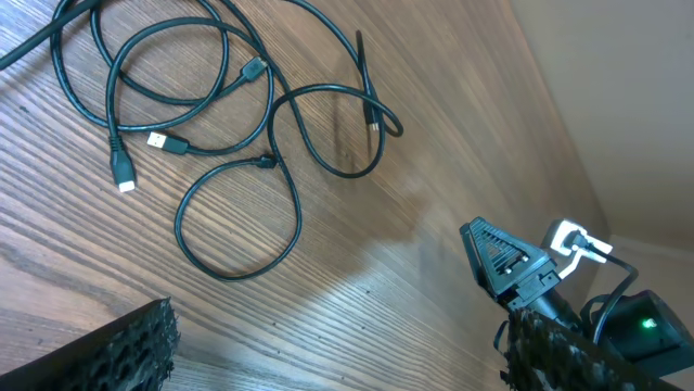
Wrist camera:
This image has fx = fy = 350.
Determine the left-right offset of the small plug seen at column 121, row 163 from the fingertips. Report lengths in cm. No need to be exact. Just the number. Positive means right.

-18

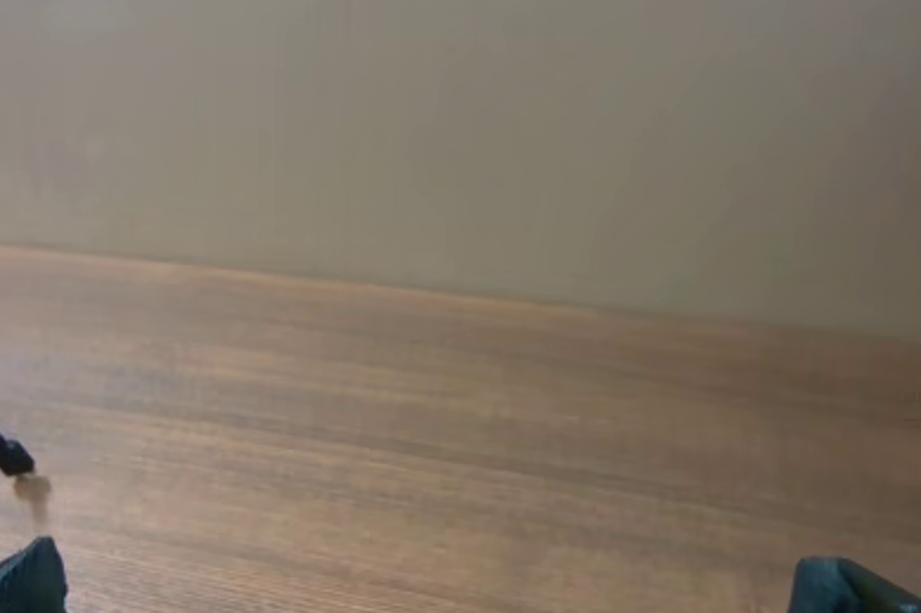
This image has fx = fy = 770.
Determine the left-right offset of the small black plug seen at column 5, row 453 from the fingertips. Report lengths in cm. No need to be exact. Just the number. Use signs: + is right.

-23

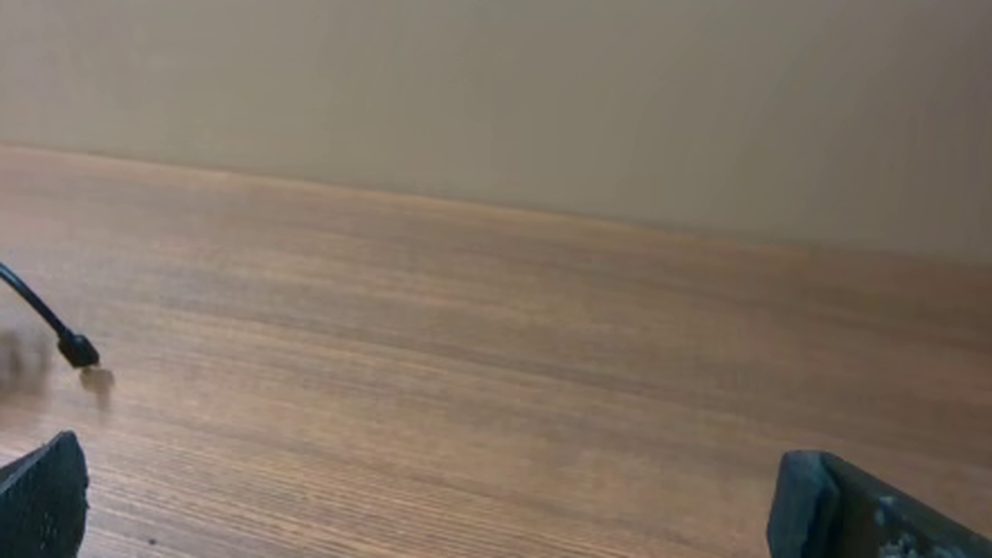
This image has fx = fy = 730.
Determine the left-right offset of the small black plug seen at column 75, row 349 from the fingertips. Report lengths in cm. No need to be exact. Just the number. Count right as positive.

-21

